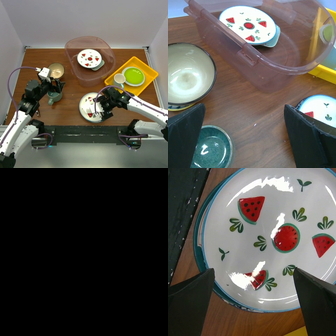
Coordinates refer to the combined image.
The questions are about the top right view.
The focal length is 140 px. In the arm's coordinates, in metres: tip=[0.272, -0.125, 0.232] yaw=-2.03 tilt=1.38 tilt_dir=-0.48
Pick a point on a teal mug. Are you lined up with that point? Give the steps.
Teal mug: pixel (212, 148)
Spot straight below the gripper: (234, 140)
Gap right in the picture ~ -0.048 m
Gap up in the picture ~ -0.023 m
Picture right, in the arm's axes = (cos(yaw), sin(yaw)) = (cos(-2.03), sin(-2.03)) = (-0.443, -0.896)
Picture up, in the arm's axes = (-sin(yaw), cos(yaw)) = (0.896, -0.443)
Move = gap right * picture right + gap up * picture up = -0.048 * (-0.443, -0.896) + (-0.023) * (0.896, -0.443) = (0.001, 0.053) m
Target = tip + move = (0.272, -0.125) + (0.001, 0.053) = (0.273, -0.072) m
Distance to move = sqrt(0.001**2 + 0.053**2) = 0.053 m
Lined up (within 0.02 m)? 0.053 >= 0.02, so no
